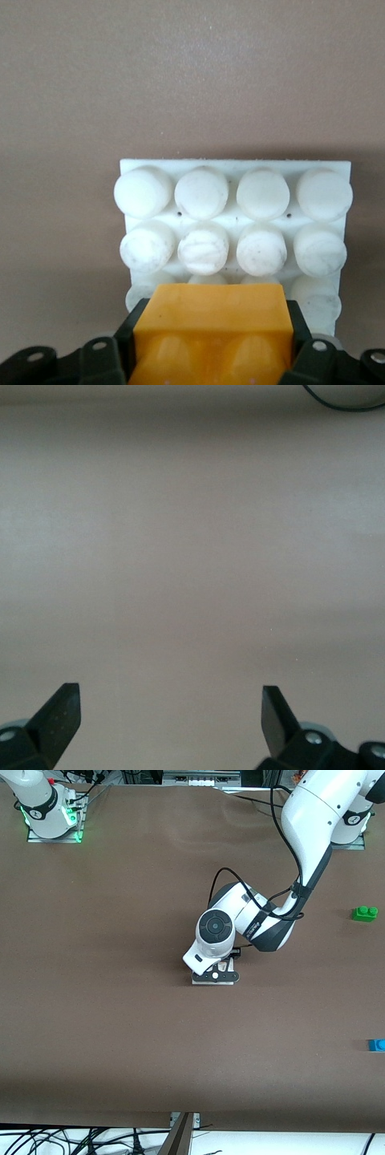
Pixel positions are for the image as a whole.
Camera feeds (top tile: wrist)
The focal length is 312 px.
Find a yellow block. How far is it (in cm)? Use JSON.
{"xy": [212, 326], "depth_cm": 12.1}
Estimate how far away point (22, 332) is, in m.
0.213
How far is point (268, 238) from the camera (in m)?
0.166
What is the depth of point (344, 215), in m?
0.177
